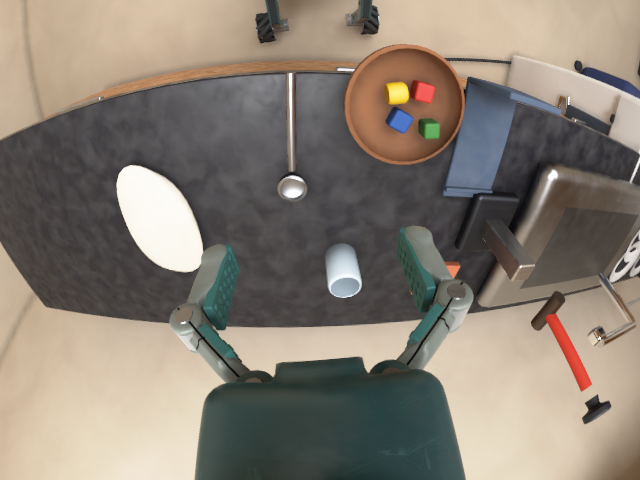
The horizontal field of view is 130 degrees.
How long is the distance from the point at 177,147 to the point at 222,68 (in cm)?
67.0

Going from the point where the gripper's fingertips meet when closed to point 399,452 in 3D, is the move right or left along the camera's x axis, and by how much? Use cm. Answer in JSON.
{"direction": "right", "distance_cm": 1.7}

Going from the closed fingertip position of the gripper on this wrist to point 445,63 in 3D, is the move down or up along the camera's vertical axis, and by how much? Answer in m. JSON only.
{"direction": "up", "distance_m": 0.267}

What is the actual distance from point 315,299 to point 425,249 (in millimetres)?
652

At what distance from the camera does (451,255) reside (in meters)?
0.660

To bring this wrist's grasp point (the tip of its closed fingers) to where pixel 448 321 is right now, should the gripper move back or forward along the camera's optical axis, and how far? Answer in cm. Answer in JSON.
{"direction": "back", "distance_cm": 4.0}

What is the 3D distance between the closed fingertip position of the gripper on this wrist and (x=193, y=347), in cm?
6.4

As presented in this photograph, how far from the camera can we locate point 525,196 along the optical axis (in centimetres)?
53.7

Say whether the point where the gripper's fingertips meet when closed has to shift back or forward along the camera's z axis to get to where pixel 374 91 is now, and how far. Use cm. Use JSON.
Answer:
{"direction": "forward", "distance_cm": 28.6}

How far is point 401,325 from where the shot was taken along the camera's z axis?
1101 mm

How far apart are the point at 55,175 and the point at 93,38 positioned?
3.641ft

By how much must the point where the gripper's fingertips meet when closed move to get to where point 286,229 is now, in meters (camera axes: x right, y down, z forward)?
(-0.068, -0.025, 0.461)

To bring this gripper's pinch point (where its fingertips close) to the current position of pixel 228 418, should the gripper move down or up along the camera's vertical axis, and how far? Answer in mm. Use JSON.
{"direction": "down", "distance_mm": 34}

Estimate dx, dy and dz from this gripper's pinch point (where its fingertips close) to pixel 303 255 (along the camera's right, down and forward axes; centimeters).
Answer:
(-3.5, 3.1, 51.0)

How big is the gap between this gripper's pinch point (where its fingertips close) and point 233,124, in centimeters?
39.6

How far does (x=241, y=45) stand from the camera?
3.363 ft

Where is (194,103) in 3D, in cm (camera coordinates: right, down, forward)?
(-20.9, -22.7, 40.0)

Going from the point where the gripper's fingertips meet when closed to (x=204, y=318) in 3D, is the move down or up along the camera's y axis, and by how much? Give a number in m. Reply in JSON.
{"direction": "down", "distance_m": 0.024}

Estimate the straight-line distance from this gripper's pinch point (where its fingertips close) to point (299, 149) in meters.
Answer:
0.387

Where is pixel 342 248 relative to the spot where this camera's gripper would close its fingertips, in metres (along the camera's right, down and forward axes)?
(0.049, 0.014, 0.475)
